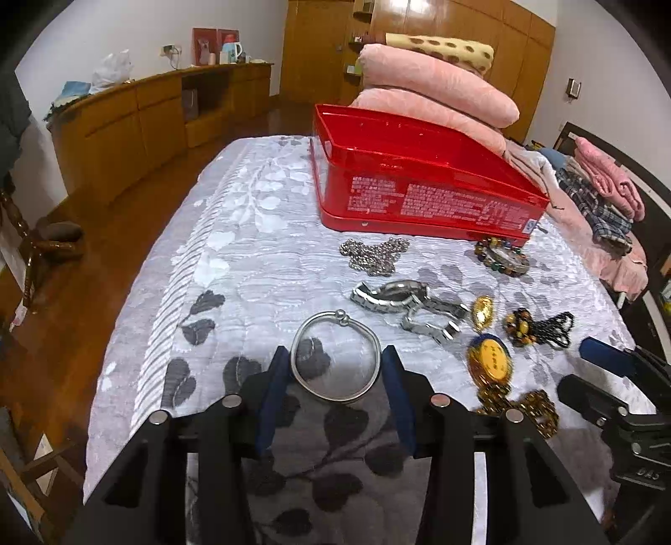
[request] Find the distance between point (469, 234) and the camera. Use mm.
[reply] 220
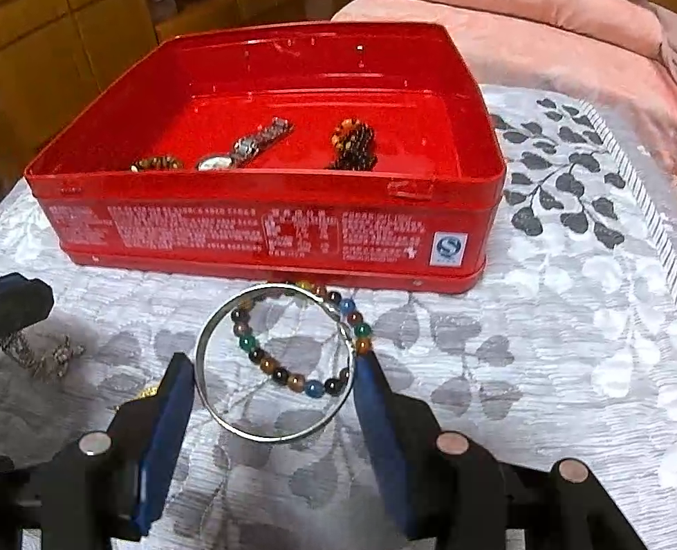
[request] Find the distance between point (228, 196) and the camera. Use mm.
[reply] 175
